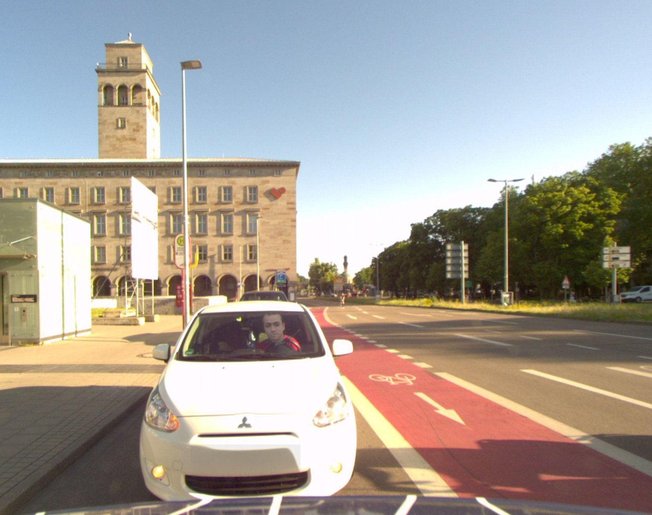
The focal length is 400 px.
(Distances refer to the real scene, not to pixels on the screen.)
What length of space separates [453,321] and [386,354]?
34.7 ft

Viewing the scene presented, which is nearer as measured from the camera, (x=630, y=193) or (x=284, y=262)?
(x=284, y=262)

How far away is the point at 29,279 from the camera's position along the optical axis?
1029 cm

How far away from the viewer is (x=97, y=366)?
8018mm

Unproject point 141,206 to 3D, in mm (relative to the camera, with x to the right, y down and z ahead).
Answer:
(-9116, -2464, 18694)

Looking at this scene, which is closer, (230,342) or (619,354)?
(230,342)

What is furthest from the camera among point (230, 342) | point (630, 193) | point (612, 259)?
point (630, 193)

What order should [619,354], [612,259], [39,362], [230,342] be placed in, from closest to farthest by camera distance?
[230,342]
[39,362]
[619,354]
[612,259]

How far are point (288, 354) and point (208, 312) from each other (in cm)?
2418

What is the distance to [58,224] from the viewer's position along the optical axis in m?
11.7

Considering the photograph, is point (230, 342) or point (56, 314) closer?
point (230, 342)

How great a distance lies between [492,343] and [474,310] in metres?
15.6

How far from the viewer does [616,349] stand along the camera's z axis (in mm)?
10809

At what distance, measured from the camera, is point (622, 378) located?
7.50 m

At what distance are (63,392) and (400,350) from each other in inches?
316

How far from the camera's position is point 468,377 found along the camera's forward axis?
7.60 m

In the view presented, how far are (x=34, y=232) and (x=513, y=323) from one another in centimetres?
1846

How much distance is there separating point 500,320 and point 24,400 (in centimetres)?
1947

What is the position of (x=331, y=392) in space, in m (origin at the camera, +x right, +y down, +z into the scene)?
(0.02, 1.09, 3.13)

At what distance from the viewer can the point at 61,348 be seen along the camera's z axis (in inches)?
414

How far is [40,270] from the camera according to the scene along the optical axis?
10.6 metres

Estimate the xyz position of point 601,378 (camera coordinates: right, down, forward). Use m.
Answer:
(4.84, 2.20, 7.56)

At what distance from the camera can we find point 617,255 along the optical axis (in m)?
34.4
